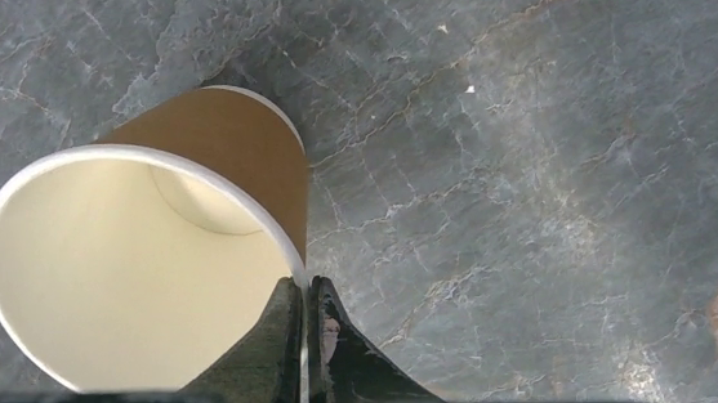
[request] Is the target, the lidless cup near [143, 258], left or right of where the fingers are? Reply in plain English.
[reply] Horizontally, the lidless cup near [143, 258] is offset from the gripper to the left.
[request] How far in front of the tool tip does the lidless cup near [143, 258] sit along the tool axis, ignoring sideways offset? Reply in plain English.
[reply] In the pointing direction, the distance still to close between the jaws and the lidless cup near [143, 258] is 3.1 cm.
